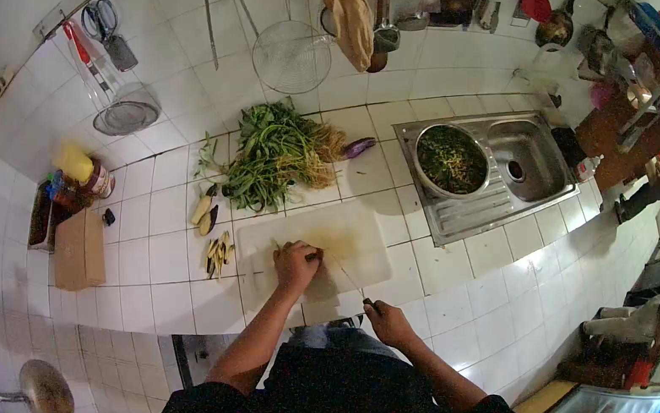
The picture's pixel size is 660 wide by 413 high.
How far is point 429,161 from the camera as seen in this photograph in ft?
2.343

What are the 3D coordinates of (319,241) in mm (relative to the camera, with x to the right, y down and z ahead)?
(-27, 90, 671)

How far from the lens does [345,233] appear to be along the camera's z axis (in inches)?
26.68

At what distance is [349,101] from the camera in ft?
2.533

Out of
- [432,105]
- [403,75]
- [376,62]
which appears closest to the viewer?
[376,62]

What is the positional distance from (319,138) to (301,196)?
166 millimetres

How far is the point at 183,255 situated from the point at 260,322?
34.1 cm

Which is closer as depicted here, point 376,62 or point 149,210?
point 376,62

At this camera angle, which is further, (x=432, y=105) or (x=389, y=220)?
(x=432, y=105)

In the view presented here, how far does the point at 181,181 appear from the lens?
2.426 ft

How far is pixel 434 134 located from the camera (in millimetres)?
728

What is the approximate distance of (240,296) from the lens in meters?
0.627

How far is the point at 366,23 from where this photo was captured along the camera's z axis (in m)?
0.408

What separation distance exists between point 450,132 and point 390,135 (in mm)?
190

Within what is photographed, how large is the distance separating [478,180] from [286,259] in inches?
23.00

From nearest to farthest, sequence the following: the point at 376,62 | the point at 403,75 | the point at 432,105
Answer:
the point at 376,62 → the point at 403,75 → the point at 432,105

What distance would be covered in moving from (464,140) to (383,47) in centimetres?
36.6

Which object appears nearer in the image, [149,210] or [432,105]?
[149,210]

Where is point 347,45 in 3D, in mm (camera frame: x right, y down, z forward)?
(35, -314, 439)

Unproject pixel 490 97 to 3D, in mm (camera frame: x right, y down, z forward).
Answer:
(591, -386, 757)

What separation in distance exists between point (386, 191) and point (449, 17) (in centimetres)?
51.3

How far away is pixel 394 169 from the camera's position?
2.397 ft

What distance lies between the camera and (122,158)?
2.494 ft
